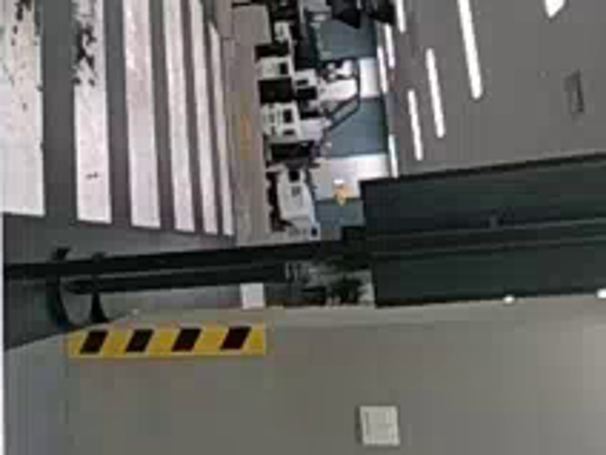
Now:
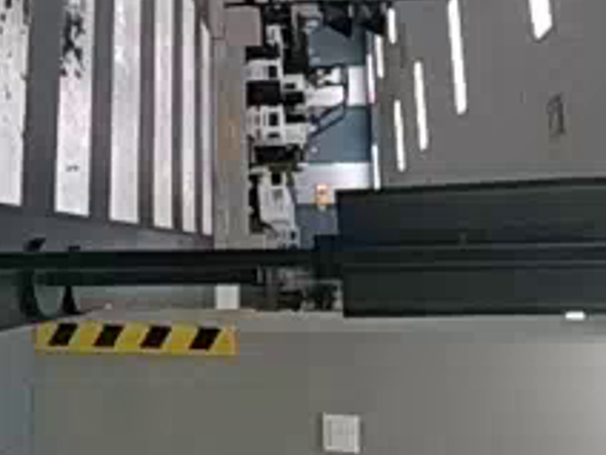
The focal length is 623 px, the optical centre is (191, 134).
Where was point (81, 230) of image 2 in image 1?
[105, 237]
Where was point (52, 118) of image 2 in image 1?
[69, 127]
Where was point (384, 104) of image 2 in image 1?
[397, 94]
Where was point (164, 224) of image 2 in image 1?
[186, 227]
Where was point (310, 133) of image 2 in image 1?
[325, 127]
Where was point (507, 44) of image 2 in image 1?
[520, 24]
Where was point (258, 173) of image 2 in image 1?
[275, 171]
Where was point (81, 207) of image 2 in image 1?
[103, 214]
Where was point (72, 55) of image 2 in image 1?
[85, 64]
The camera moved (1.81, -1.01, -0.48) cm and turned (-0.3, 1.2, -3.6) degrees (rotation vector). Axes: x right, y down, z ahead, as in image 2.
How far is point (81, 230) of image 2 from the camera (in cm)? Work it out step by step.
Match in image 1: (105, 237)
Lens distortion: small
Corrected for the turn = (105, 237) rotated by (0.3, -1.2, 3.6) degrees = (86, 228)
Parallax in x = 86 - 81 = 5 px, too small to triangulate
Estimated depth ≈ 301.2 cm
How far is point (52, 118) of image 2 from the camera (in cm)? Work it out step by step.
Match in image 1: (69, 127)
Lens distortion: small
Corrected for the turn = (69, 127) rotated by (0.3, -1.2, 3.6) degrees = (56, 116)
Parallax in x = 56 - 52 = 4 px, too small to triangulate
Estimated depth ≈ 273.5 cm
